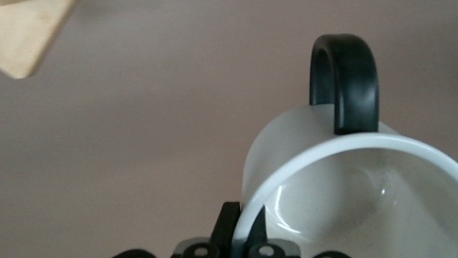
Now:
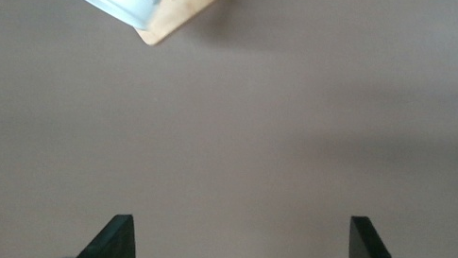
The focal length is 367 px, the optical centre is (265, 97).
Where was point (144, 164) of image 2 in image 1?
[77, 208]
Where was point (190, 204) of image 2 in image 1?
[142, 235]
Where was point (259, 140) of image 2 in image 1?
[190, 149]
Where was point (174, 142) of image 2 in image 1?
[97, 176]
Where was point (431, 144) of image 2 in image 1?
[395, 99]
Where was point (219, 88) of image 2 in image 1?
[122, 104]
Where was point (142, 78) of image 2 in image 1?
[32, 118]
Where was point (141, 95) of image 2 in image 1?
[40, 137]
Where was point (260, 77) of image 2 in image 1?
[164, 78]
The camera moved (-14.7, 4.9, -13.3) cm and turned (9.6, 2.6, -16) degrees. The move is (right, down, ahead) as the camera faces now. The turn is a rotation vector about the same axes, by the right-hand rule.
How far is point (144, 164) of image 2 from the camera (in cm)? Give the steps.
Same point in image 1: (77, 208)
Lens distortion: small
Corrected for the turn = (77, 208) rotated by (-9.6, -2.6, 16) degrees = (10, 217)
Shift in x = 10 - 144 = -134 px
Pixels from centre = 10 - 265 = -255 px
Depth = (focal length × move right - pixels from centre × move ahead) / shift = (367 × (-14.7) - (-255) × (-13.3)) / (-134) = (-5394.9 - 3391.5) / (-134) = -8786.4 / (-134) = 65.6 cm
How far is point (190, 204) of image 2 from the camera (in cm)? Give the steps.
Same point in image 1: (142, 235)
Lens distortion: small
Corrected for the turn = (142, 235) rotated by (-9.6, -2.6, 16) degrees = (68, 266)
Shift in x = 68 - 190 = -122 px
Pixels from centre = 68 - 265 = -197 px
Depth = (focal length × move right - pixels from centre × move ahead) / shift = (367 × (-14.7) - (-197) × (-13.3)) / (-122) = (-5394.9 - 2620.1) / (-122) = -8015 / (-122) = 65.7 cm
